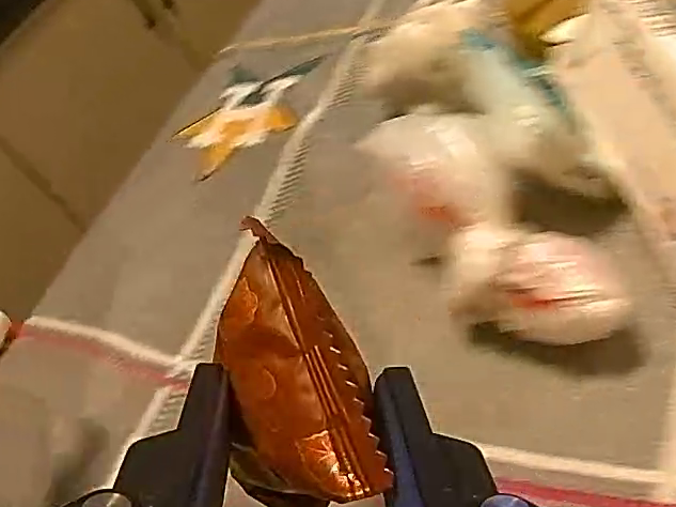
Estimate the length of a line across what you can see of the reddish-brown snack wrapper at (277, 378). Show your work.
Actual size: about 2.5 cm
Edge pixels: (229, 389), (364, 361)
Size in the image = sqrt((364 - 229)^2 + (389 - 361)^2) = 138 px
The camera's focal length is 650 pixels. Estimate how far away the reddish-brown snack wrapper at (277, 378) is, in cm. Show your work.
Depth = focal length * actual size / size in the image = 650 * 2.5 / 138 = 11.8 cm
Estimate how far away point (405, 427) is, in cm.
9.6
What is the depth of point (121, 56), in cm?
111.2
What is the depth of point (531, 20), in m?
0.300
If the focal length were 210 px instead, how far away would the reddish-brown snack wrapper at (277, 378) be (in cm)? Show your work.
Depth = focal length * actual size / size in the image = 210 * 2.5 / 138 = 3.8 cm
